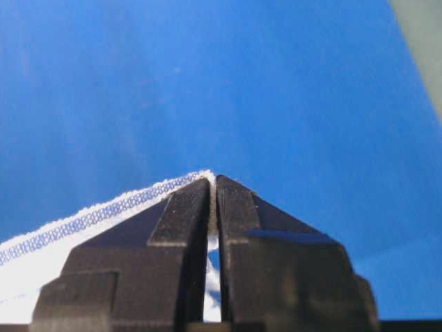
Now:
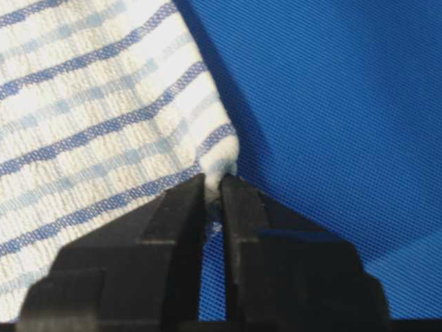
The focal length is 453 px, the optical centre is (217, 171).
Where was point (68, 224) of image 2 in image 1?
hidden
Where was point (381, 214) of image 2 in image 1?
[339, 239]
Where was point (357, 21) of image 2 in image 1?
[331, 117]
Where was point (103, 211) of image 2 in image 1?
hidden
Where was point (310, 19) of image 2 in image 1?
[302, 115]
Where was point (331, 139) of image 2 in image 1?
[310, 191]
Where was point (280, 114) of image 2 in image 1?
[279, 173]
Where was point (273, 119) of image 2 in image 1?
[274, 176]
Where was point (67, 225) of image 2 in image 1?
hidden
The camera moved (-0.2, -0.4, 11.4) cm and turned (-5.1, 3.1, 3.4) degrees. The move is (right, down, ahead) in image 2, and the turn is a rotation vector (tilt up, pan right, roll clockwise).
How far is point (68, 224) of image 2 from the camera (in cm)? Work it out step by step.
Match in image 1: hidden, so can't triangulate
Depth ≈ 16.7 cm
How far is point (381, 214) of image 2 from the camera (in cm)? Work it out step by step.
Match in image 1: (339, 239)
Lens distortion: small
Corrected for the turn = (339, 239) rotated by (5.1, -3.1, -3.4) degrees = (315, 191)
Parallax in x = 315 − 381 = -66 px
Pixels from centre = 315 − 217 = 98 px
Depth = (focal length × move right − pixels from centre × move ahead) ÷ parallax = (453 × (-0.2) − 98 × 11.4) ÷ (-66) = (-90.6 − 1117.2) ÷ (-66) = -1207.8 ÷ (-66) = 18.3 cm
